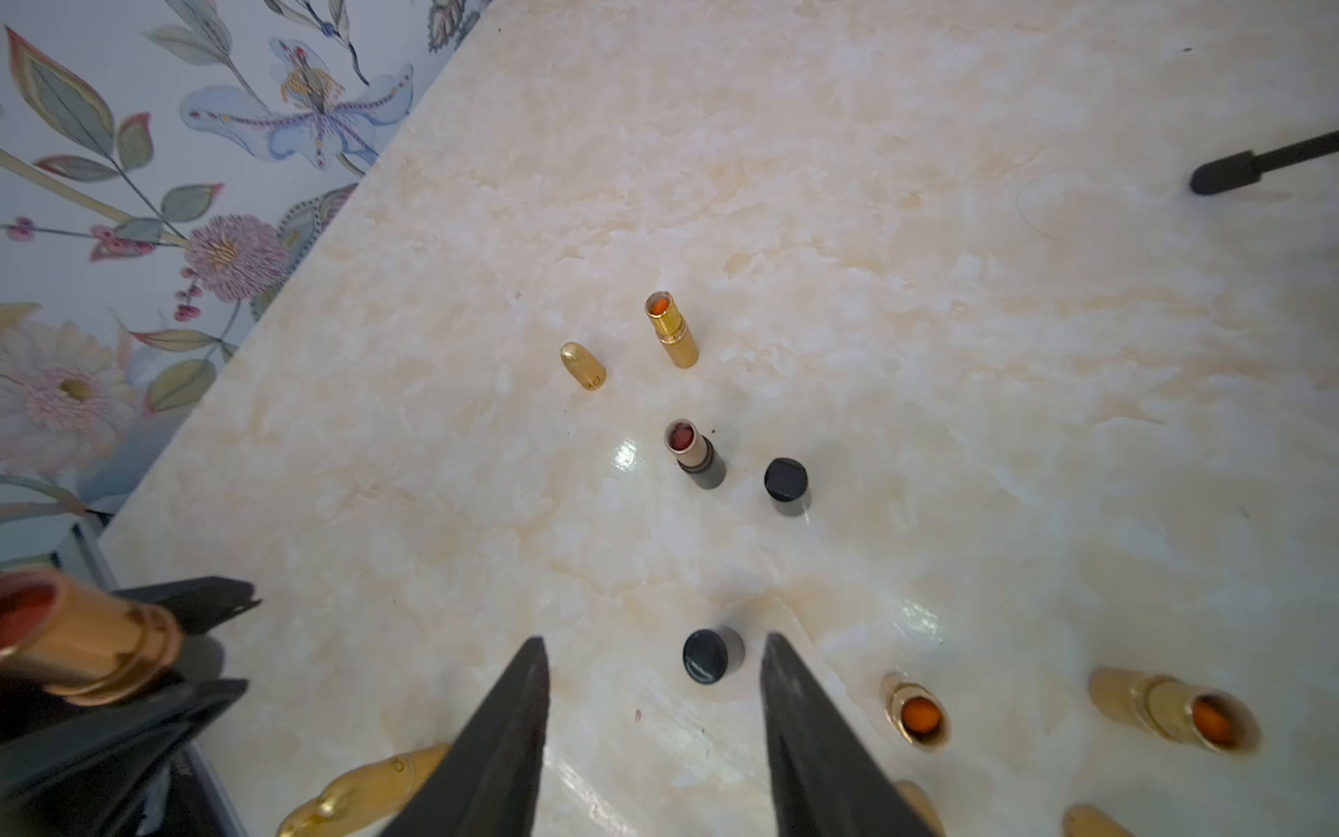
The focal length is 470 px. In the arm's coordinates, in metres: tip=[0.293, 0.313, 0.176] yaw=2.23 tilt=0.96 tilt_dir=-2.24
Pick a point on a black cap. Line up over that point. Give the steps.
Black cap: at (704, 649)
Spot straight below the gripper: (764, 657)
Gap right in the picture ≈ -0.019 m
Gap up in the picture ≈ 0.003 m
Picture right, in the arm's axes = (cos(yaw), sin(yaw)) = (cos(2.23), sin(2.23)) = (-0.612, 0.790)
Picture up, in the arm's axes = (-sin(yaw), cos(yaw)) = (-0.790, -0.612)
Move = gap right · picture right + gap up · picture up = -0.019 · (-0.612, 0.790) + 0.003 · (-0.790, -0.612) = (0.009, -0.017) m
Target = tip + move = (0.293, 0.313) + (0.009, -0.017) = (0.302, 0.296) m
Distance to move = √(0.009² + (-0.017)²) = 0.019 m
Already lined up (within 0.02 m)? 0.019 < 0.02, so yes
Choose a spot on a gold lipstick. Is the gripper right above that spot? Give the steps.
Gold lipstick: at (671, 326)
Spot straight below the gripper: (764, 657)
Gap right in the picture ≈ -0.030 m
Gap up in the picture ≈ 0.156 m
Picture right, in the arm's axes = (cos(yaw), sin(yaw)) = (cos(2.23), sin(2.23)) = (-0.612, 0.790)
Picture up, in the arm's axes = (-sin(yaw), cos(yaw)) = (-0.790, -0.612)
Move = gap right · picture right + gap up · picture up = -0.030 · (-0.612, 0.790) + 0.156 · (-0.790, -0.612) = (-0.105, -0.119) m
Target = tip + move = (0.293, 0.313) + (-0.105, -0.119) = (0.188, 0.194) m
Distance to move = √((-0.105)² + (-0.119)²) = 0.159 m
Lined up (within 0.02 m)? 0.159 ≥ 0.02, so no
